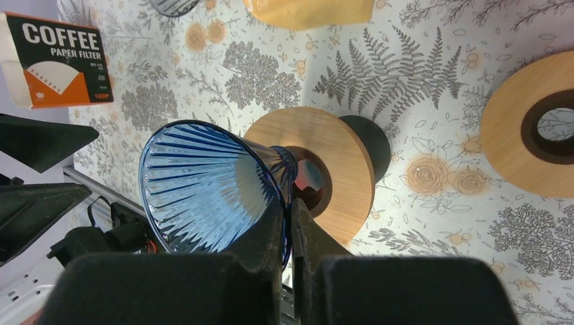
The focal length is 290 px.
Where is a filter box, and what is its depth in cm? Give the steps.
Location: (57, 57)
Opposite edges: (52, 20), (58, 106)
Apparent span = √((58 - 52)² + (106 - 20)²) = 86 px
Actual span ≈ 13.6 cm
Depth = focal length × actual span / apparent span = 290 × 13.6 / 86 = 45.9 cm
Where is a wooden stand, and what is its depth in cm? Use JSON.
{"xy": [342, 169], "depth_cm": 21.1}
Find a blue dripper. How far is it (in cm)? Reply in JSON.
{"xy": [203, 183], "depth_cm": 18.4}
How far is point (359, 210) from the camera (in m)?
0.213
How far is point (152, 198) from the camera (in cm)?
17.0
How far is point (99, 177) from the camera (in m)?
0.652
